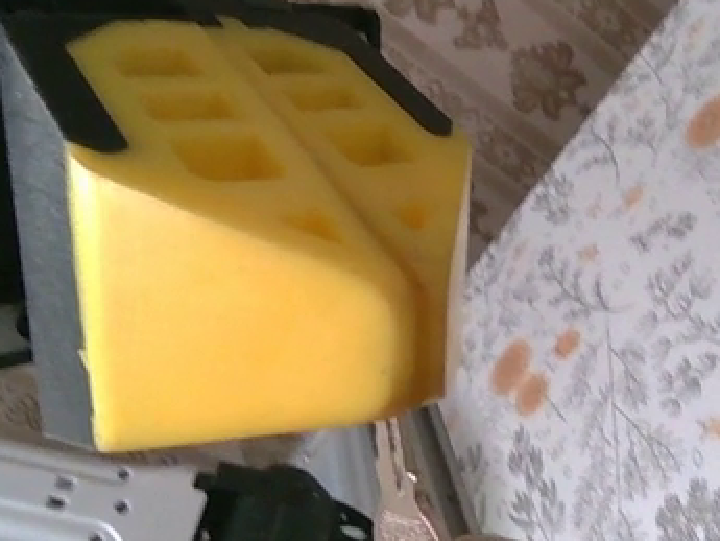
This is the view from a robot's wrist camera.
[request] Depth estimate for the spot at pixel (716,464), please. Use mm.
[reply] Maybe 344mm.
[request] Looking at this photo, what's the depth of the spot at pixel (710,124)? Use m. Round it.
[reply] The camera is 0.48m from the spot at pixel (710,124).
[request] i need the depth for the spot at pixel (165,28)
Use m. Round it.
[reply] Close to 0.11m.
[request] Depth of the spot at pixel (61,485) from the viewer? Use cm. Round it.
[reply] Approximately 42cm.
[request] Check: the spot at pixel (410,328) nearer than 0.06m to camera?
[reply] no
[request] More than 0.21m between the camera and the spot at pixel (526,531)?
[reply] yes
